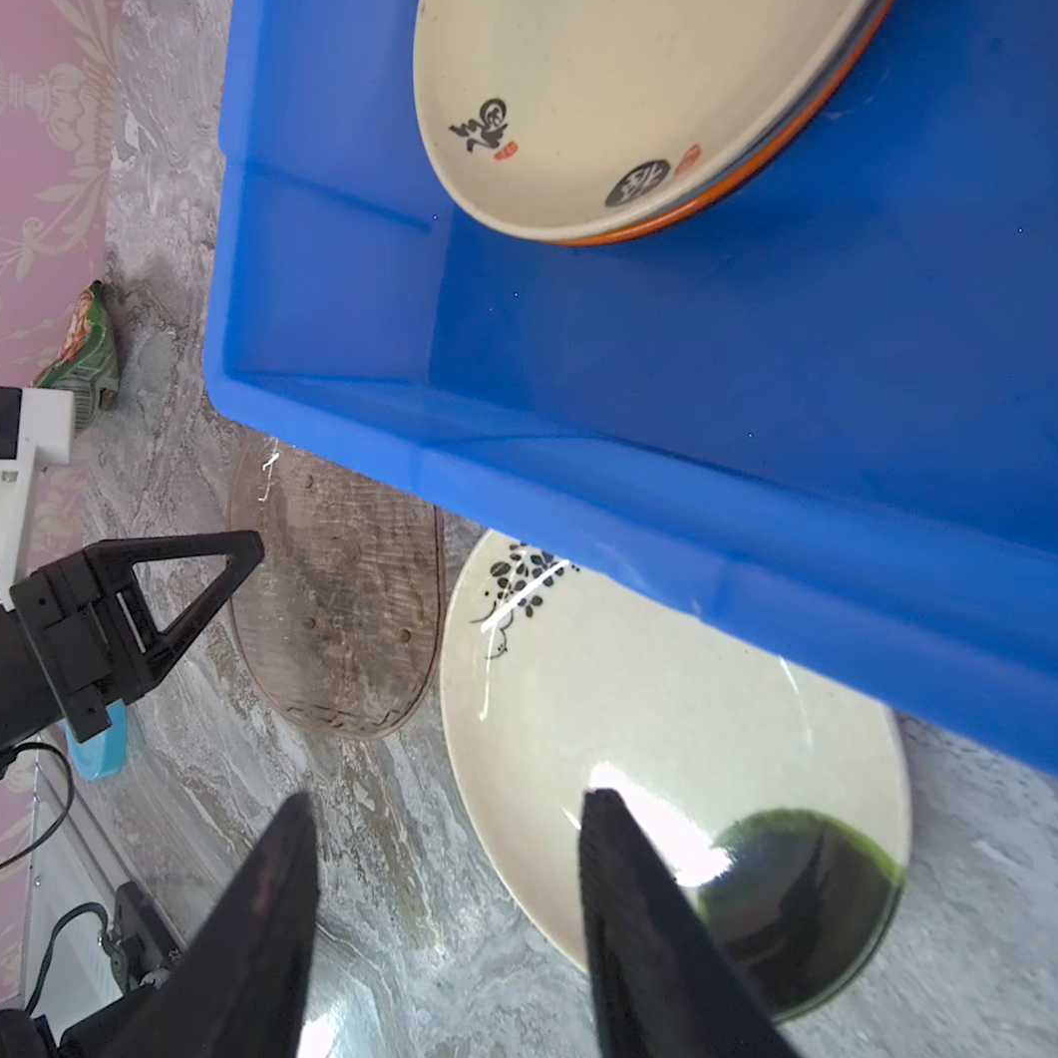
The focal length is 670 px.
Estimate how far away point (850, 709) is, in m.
0.173
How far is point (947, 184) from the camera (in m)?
0.164
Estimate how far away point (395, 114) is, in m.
0.245
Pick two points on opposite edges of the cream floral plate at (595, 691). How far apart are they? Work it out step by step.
Actual size ≈ 14.8 cm
Opposite edges: (442, 703), (892, 909)
Apparent size = √((892 - 442)² + (909 - 703)²) = 495 px
